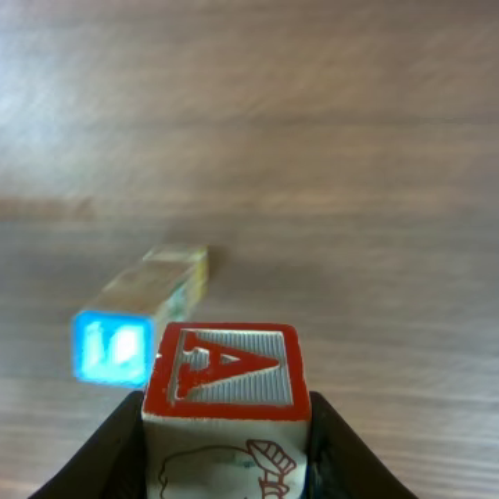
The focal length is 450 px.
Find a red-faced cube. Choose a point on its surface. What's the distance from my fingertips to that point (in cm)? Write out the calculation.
Where the fingertips would meet: pixel (226, 413), depth ≈ 9.5 cm
Red-faced cube: pixel (226, 408), depth ≈ 8.1 cm
Ahead = object depth - fingertip depth = 8.1 - 9.5 = -1.4 cm
Right of the fingertips ≈ 0.0 cm
Down from the fingertips ≈ -0.6 cm
Straight-line distance = sqrt(ahead^2 + right^2 + down^2) = sqrt((-1.4)^2 + 0.0^2 + (-0.6)^2) = 1.5 cm
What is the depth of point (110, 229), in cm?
29.5
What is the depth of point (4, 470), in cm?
36.1
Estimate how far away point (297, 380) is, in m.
0.088
